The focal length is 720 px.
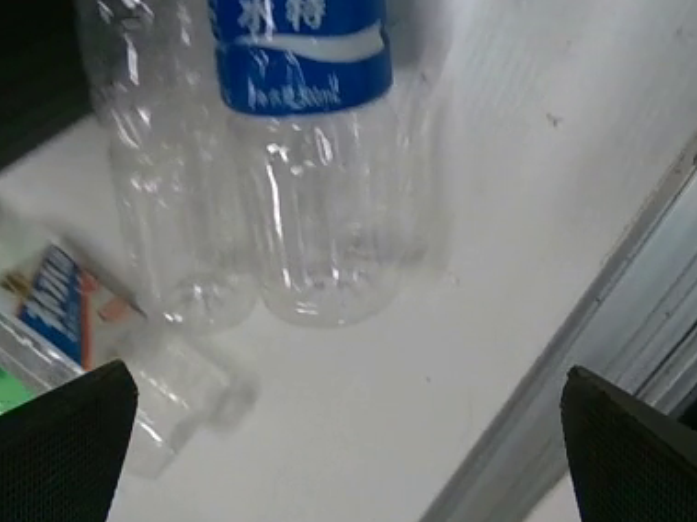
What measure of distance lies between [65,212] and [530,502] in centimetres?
31.8

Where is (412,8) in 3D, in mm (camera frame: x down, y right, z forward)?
(-100, 26, 288)

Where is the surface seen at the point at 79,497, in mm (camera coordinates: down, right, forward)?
(41, -46, 123)

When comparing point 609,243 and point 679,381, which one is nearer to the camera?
point 609,243

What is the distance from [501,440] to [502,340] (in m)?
0.068

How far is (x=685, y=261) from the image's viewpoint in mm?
296

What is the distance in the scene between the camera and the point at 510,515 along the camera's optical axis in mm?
414

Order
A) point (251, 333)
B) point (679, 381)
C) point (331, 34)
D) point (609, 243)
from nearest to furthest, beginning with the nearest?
point (331, 34), point (609, 243), point (679, 381), point (251, 333)

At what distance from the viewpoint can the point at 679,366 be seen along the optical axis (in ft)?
1.057

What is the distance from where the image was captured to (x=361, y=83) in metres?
0.263

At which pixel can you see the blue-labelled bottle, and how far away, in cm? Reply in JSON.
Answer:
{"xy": [302, 81], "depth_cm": 25.7}

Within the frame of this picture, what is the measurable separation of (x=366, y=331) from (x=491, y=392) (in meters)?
0.073

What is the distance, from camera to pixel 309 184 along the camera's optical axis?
35.0 cm

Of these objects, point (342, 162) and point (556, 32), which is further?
point (342, 162)

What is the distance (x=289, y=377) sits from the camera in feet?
1.398

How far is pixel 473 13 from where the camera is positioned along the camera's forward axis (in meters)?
0.280

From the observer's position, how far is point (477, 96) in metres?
0.296

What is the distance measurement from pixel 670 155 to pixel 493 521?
9.74 inches
